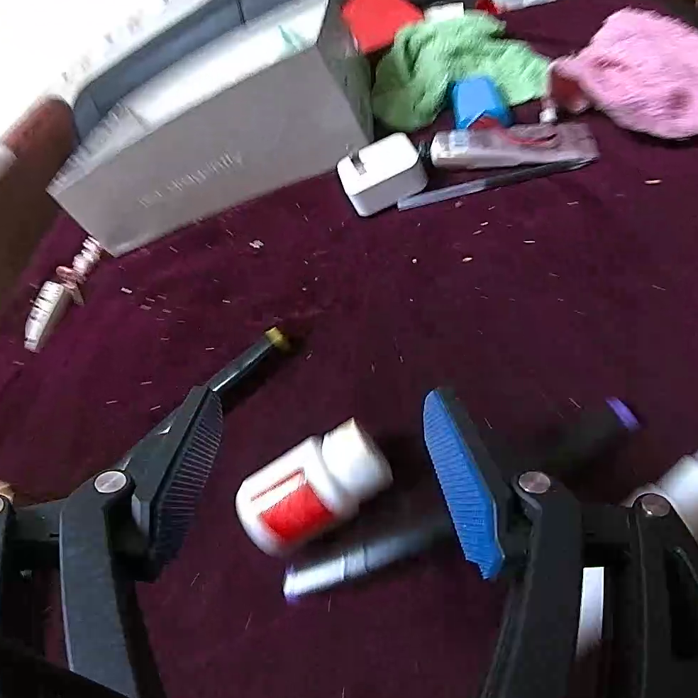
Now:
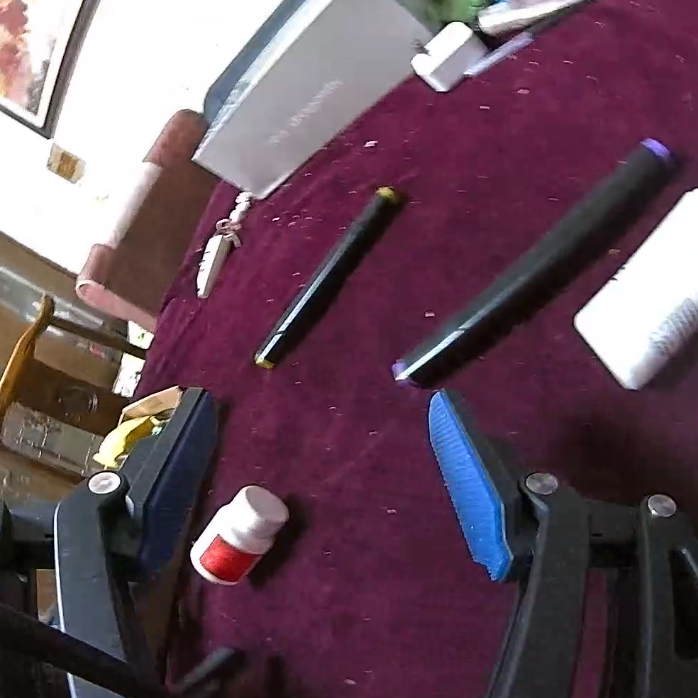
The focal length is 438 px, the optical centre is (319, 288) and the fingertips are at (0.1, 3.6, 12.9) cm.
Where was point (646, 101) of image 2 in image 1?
[611, 331]
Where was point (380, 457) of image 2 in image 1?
[262, 648]
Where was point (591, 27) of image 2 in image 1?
[559, 203]
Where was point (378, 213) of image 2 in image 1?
[263, 357]
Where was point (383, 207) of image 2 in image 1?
[270, 353]
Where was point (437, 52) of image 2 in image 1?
[372, 170]
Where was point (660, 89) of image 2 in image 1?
[629, 321]
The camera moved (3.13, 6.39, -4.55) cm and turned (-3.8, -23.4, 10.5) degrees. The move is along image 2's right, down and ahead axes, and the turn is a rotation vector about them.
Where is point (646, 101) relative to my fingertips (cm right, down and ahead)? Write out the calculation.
Match in image 1: (611, 331)
Lens distortion: too large to triangulate
Depth by eye ≈ 13.8 cm
Right of the camera ≈ 14.3 cm
Down from the camera ≈ -8.1 cm
From the fingertips = (right, down, depth) - fingertips = (14.3, -8.1, 13.8) - (0.1, 3.6, 12.9) = (14.2, -11.7, 0.9) cm
Would closing now pinch that exact spot? no
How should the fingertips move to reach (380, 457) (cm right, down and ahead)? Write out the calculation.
Match in image 1: (262, 648)
Lens distortion: too large to triangulate
Depth by eye ≈ 18.3 cm
Right of the camera ≈ 2.7 cm
Down from the camera ≈ 7.6 cm
From the fingertips = (right, down, depth) - fingertips = (2.7, 7.6, 18.3) - (0.1, 3.6, 12.9) = (2.6, 4.0, 5.4) cm
Would closing now pinch that exact spot? no
